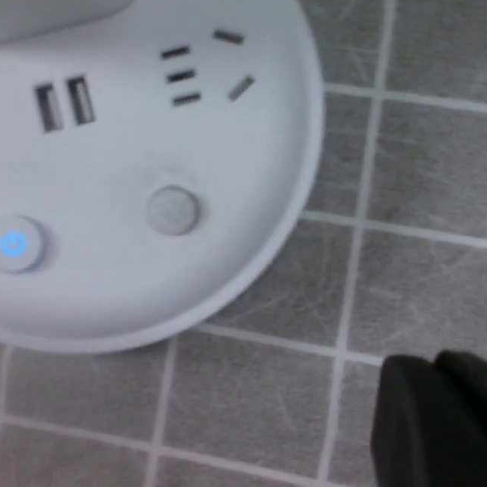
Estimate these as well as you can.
If you number the objects in this photo along a horizontal line so that the plain grey button at (172,209) gets a larger number than the blue-lit button at (13,245), do you start counting from the right or left?
left
Imagine wiping the image blank with a sideways stroke beginning at the left border. Does the blue-lit button at (13,245) vanish ahead of the centre point?
yes
